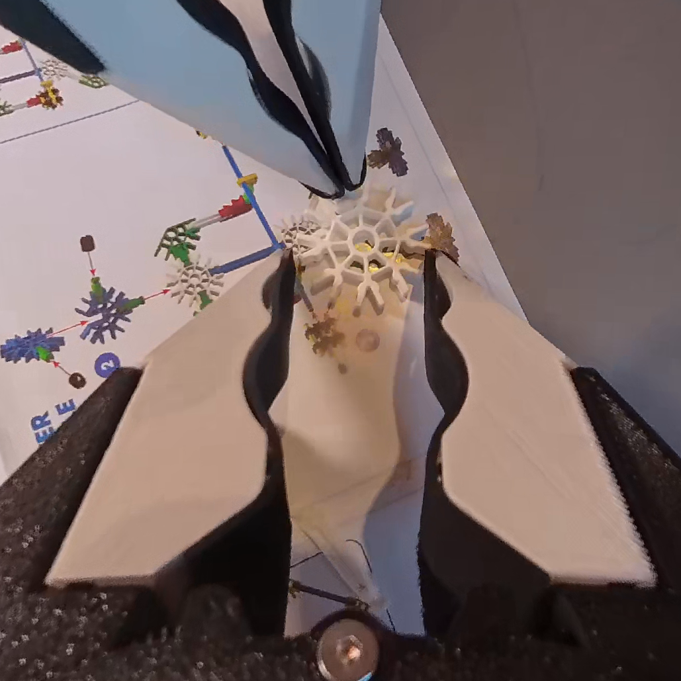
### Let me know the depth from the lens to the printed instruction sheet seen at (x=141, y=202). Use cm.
15.6 cm

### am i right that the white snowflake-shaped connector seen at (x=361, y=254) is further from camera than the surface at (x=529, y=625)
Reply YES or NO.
YES

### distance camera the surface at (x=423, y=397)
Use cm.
14.9 cm

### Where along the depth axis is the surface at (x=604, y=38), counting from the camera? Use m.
0.164 m

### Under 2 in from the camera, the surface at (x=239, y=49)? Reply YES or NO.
NO

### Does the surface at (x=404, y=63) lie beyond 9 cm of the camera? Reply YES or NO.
YES

